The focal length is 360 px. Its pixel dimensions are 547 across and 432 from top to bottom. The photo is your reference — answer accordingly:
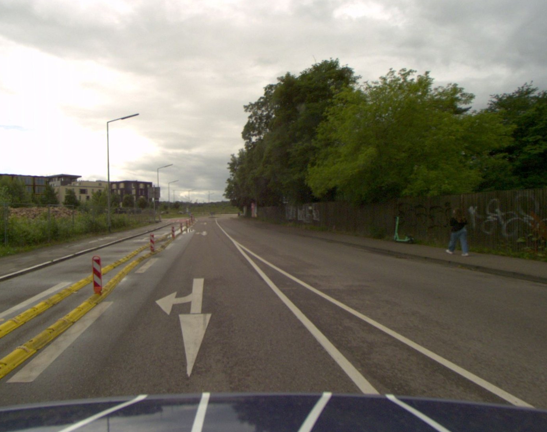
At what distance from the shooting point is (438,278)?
394 inches

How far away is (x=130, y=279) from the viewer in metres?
8.66

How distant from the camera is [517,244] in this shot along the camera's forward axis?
12.6 meters

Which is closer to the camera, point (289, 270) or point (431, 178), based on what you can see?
point (289, 270)

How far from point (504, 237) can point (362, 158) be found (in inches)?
223

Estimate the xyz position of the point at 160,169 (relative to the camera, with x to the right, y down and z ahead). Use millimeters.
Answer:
(-17840, -7145, 53011)

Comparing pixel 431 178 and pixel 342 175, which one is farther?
pixel 342 175

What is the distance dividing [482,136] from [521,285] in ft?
40.9

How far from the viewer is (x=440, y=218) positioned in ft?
51.8

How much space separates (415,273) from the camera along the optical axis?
1054 cm

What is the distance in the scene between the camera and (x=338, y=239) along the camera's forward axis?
20086 millimetres

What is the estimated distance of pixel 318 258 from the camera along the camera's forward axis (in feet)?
43.6

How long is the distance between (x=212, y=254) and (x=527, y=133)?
58138 mm

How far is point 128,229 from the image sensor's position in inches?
1182

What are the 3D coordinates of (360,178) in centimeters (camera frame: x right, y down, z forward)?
(389, -179, 1812)

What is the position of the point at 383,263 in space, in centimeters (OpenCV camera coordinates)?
(342, 154, 1266)

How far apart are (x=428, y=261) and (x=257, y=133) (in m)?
27.0

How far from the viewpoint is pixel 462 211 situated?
41.5 ft

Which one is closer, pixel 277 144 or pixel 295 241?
pixel 295 241

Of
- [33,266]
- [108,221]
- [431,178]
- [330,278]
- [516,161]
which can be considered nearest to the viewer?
[330,278]

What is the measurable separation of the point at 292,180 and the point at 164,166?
33.5m

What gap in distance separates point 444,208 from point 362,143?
453cm

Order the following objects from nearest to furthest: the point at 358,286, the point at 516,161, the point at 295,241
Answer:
1. the point at 358,286
2. the point at 295,241
3. the point at 516,161
